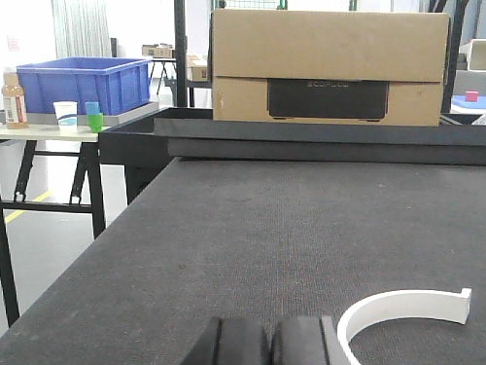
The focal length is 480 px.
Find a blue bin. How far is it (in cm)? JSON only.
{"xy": [82, 84], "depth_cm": 147.5}
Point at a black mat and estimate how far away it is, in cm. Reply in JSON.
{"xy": [252, 224], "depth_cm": 64.0}
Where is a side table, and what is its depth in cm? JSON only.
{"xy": [29, 133], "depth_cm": 140.3}
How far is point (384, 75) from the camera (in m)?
0.940
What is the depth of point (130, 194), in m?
1.350
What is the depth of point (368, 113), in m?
0.963
